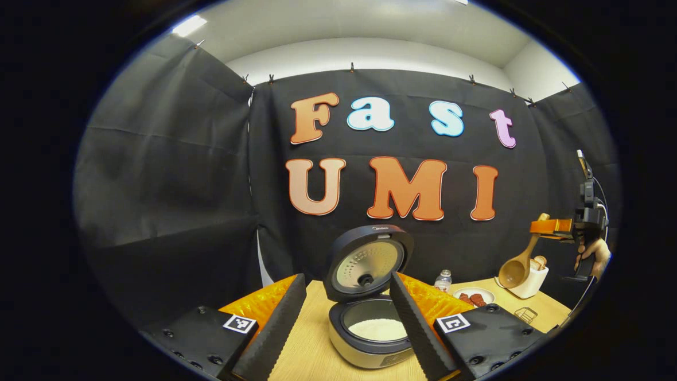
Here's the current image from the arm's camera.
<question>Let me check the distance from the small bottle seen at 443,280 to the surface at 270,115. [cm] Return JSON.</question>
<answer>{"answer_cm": 125.0}</answer>
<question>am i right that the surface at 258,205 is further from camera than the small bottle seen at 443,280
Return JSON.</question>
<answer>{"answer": true}</answer>
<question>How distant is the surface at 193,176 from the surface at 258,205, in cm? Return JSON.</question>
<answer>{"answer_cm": 42.9}</answer>
